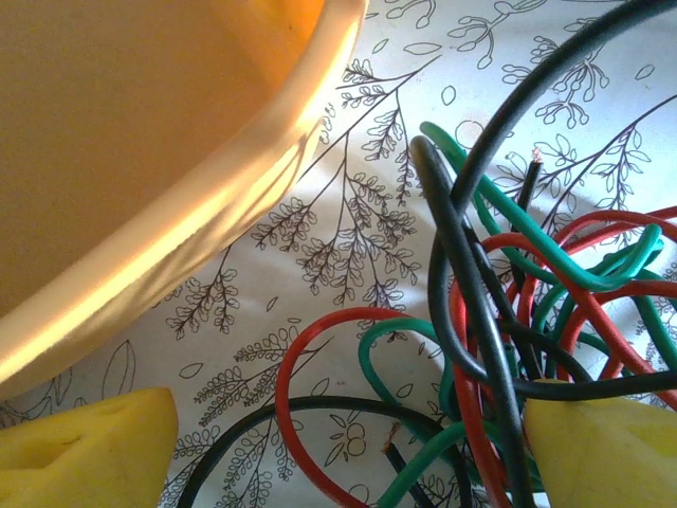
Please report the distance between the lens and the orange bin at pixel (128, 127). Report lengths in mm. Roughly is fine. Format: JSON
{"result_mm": 123}
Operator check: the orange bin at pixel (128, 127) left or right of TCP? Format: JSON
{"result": "left"}
